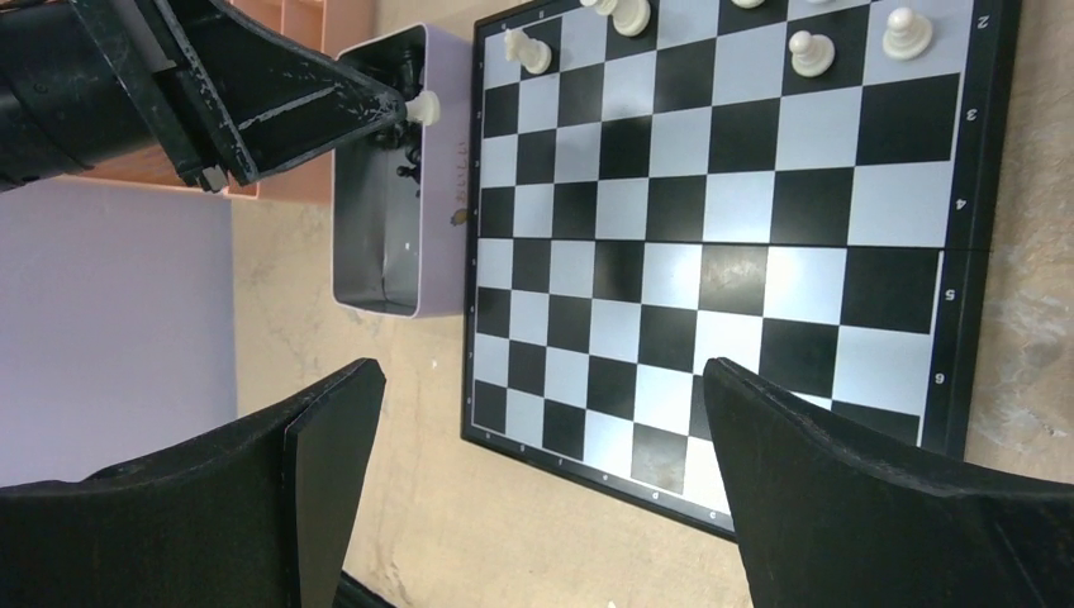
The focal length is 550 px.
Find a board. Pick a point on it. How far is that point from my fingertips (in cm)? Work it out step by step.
Where the fingertips would meet: pixel (541, 369), depth ≈ 15.0 cm
Board: pixel (732, 209), depth ≈ 25.3 cm
Forward = object depth - fingertip depth = 25.3 - 15.0 = 10.3 cm
Right of the fingertips ≈ 8.7 cm
Down from the fingertips ≈ -6.3 cm
Total distance = √(forward² + right² + down²) = √(10.3² + 8.7² + (-6.3)²) = 14.9 cm
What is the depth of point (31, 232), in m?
0.566
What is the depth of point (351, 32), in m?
0.451
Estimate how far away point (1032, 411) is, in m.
0.200
